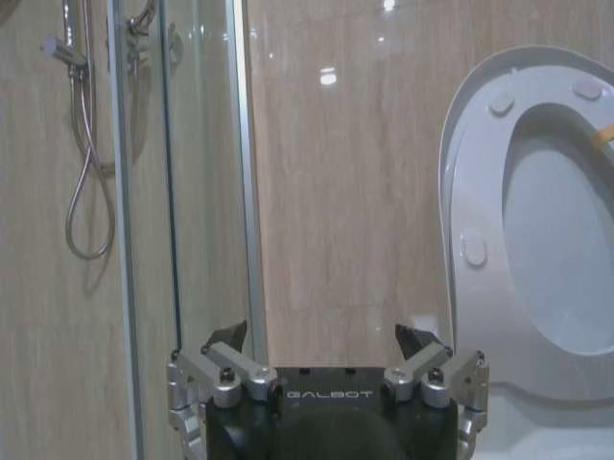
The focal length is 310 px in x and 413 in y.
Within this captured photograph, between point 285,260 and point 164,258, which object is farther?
point 285,260

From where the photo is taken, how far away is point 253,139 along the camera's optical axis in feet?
2.941

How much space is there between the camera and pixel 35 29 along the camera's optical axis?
99.2cm

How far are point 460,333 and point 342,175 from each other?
0.479 metres

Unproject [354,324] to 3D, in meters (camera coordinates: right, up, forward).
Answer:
(0.124, -0.184, 0.855)

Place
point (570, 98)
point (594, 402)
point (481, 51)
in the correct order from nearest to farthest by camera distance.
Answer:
1. point (594, 402)
2. point (570, 98)
3. point (481, 51)

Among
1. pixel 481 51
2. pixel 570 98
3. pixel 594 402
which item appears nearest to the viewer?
pixel 594 402

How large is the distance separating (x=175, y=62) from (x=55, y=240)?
71.8 centimetres

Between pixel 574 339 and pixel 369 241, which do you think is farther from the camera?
pixel 369 241

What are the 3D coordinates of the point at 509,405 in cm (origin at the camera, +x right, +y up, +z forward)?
(30.4, -19.4, 46.9)

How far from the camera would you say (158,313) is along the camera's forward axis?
18.05 inches

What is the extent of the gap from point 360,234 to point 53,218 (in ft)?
3.044

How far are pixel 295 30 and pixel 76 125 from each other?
680mm

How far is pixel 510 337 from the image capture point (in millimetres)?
472

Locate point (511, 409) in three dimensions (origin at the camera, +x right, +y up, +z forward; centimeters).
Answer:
(30.6, -19.8, 46.8)

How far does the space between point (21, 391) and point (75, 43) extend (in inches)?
31.38

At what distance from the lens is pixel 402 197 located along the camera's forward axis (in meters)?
0.856

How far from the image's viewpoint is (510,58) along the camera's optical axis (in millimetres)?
612

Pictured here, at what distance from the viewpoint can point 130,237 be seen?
44.4cm

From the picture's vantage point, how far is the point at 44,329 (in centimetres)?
94.6

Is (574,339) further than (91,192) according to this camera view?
No

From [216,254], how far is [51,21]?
868 mm

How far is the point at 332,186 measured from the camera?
2.872ft
